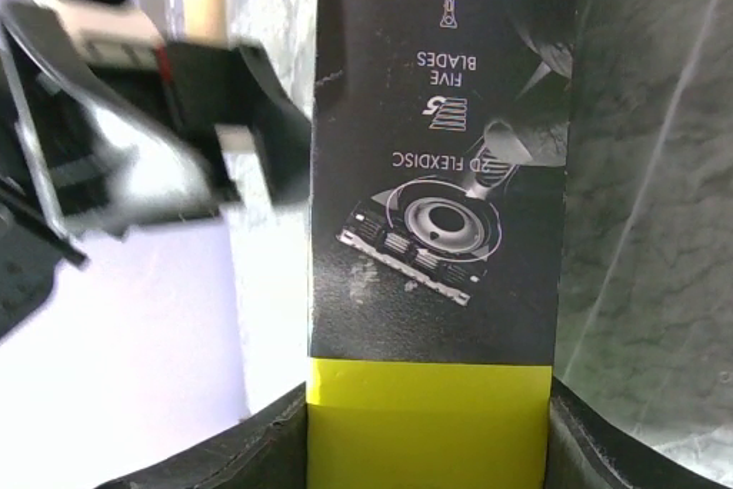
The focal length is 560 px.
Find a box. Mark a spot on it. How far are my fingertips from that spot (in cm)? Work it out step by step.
Where the fingertips would meet: at (432, 388), depth: about 14.9 cm
Box: at (443, 85), depth: about 11.8 cm
Forward = object depth - fingertip depth = 11.8 - 14.9 = -3.1 cm
Right of the fingertips: about 0.4 cm
Down from the fingertips: about -6.8 cm
Total distance = sqrt(forward^2 + right^2 + down^2) = sqrt((-3.1)^2 + 0.4^2 + (-6.8)^2) = 7.5 cm
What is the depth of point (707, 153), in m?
0.147
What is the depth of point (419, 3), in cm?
11.6
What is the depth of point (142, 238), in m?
0.722
